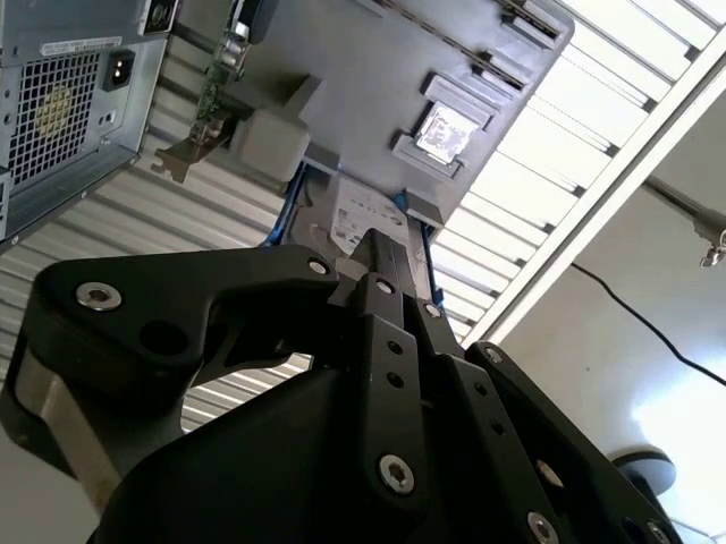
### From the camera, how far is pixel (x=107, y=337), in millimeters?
62 millimeters

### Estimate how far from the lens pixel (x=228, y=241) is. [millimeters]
406 millimeters

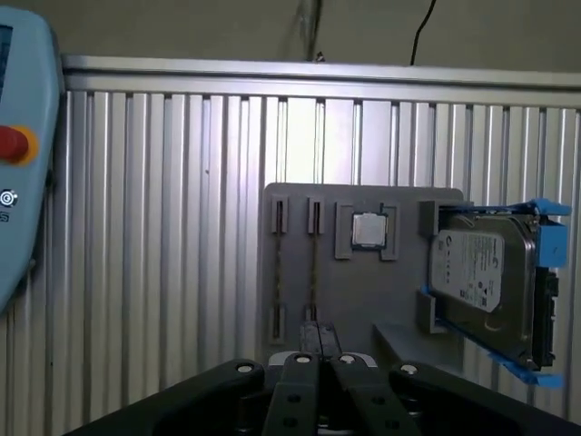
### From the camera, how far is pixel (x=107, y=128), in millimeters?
369 millimeters

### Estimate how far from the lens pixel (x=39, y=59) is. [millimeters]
326 millimeters

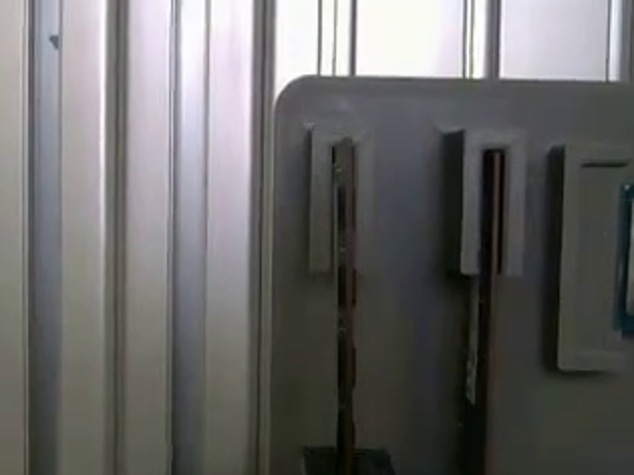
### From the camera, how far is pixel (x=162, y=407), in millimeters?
217 millimeters

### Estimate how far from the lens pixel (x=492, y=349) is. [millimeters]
200 millimeters

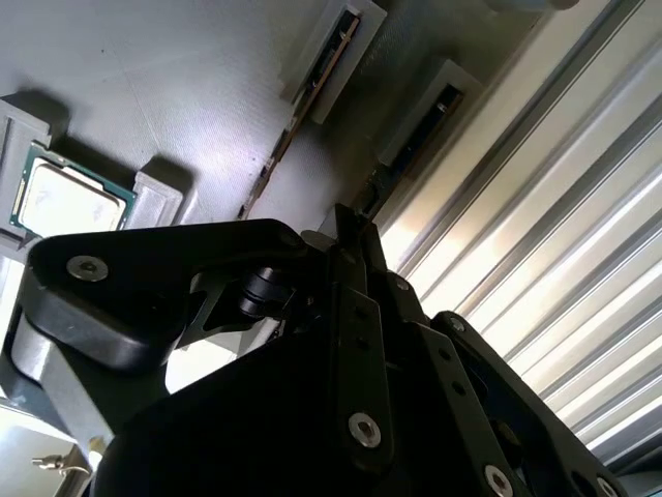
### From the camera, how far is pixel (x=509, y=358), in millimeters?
214 millimeters

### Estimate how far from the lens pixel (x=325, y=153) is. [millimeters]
150 millimeters

